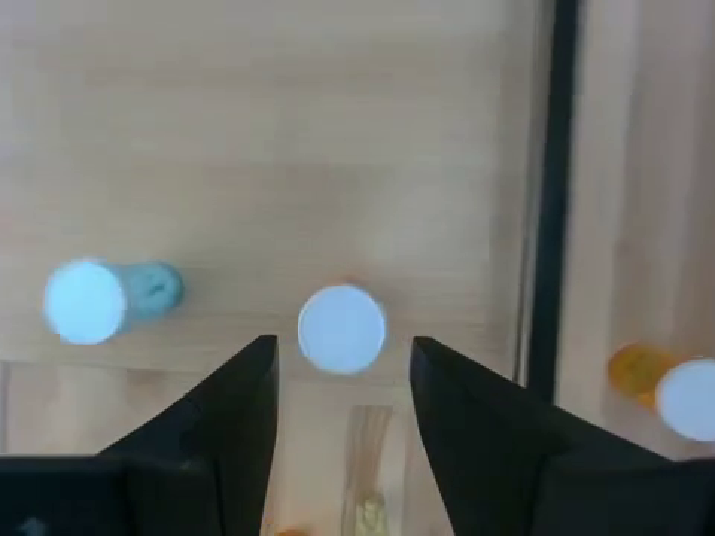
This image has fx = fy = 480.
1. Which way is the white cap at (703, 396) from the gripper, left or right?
Right
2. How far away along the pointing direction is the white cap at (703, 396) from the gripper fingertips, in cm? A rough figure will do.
About 14 centimeters
